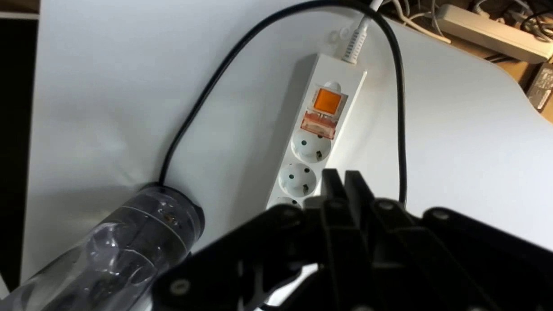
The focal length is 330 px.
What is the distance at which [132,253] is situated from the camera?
334 mm

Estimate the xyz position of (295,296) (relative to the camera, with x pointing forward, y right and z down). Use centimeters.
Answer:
(8.6, 0.5, 3.6)

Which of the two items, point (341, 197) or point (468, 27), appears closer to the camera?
point (341, 197)

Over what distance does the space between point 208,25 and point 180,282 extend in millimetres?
320

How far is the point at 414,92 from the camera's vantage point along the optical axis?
13.27 inches

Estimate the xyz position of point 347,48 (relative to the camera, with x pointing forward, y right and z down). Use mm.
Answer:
(317, 69, -103)

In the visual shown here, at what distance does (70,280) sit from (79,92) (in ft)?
0.775

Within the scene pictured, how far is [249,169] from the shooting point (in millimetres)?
401

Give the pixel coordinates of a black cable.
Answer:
[226,58]

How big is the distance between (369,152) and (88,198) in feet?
1.248

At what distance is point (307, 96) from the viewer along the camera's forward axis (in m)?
0.321

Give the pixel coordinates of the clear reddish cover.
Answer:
[317,124]

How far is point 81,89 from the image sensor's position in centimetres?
40.8

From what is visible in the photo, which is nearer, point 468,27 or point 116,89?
point 116,89

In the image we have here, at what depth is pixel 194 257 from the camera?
9.7 cm

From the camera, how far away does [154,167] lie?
42.5cm

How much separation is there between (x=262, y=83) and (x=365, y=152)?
138 millimetres

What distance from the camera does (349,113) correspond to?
320mm

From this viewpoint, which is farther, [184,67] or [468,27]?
[468,27]

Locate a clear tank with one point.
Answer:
(140,248)
